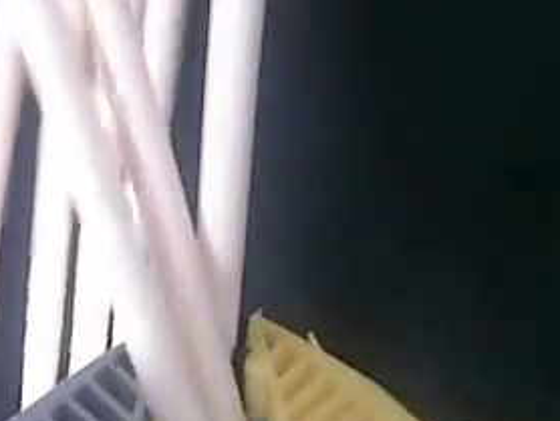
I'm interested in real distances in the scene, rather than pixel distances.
spatial distance point x=514, y=283 to point x=558, y=69: 3.6 centimetres
farther from lens, point x=514, y=283 or point x=232, y=97: point x=514, y=283
direct distance point x=125, y=248–point x=232, y=97: 2.4 centimetres
camera depth of point x=478, y=194: 14.7 centimetres
depth reading for point x=526, y=43: 14.0 centimetres
